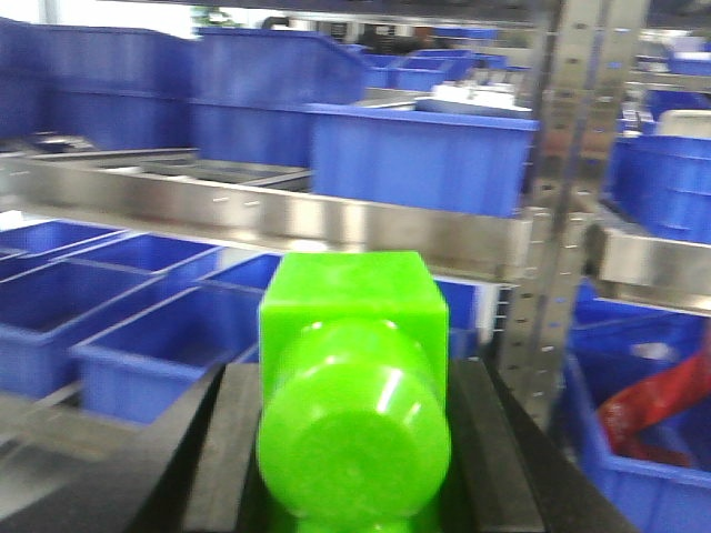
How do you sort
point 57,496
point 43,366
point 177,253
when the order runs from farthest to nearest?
point 177,253
point 43,366
point 57,496

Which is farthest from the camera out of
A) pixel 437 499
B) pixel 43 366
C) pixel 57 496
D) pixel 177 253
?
pixel 177 253

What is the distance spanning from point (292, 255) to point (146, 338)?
1.36 m

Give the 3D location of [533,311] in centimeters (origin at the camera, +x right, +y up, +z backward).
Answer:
(34.4, -12.5, -99.3)

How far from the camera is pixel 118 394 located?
116.9 cm

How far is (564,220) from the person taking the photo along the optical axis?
0.93m

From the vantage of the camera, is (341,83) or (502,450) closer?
(502,450)

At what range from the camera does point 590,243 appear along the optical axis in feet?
3.03

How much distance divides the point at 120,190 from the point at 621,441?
119.7 centimetres

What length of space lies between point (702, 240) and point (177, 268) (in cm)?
135.8

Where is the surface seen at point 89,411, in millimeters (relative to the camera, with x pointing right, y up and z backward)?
(-555, -370, -1206)

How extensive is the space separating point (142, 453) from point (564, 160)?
0.92 metres

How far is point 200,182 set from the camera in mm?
938

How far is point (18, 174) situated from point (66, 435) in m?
0.57

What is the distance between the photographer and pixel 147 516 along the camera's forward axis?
0.07 meters

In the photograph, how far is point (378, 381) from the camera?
0.267ft

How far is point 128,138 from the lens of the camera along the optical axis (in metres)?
1.49

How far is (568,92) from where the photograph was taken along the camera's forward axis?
87.2 cm

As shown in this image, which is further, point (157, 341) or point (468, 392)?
point (157, 341)

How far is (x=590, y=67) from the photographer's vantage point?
85.8 cm

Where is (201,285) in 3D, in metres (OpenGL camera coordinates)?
(-0.407, -0.126, -1.574)

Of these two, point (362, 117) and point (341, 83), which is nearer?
point (362, 117)

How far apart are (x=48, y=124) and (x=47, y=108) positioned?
45mm
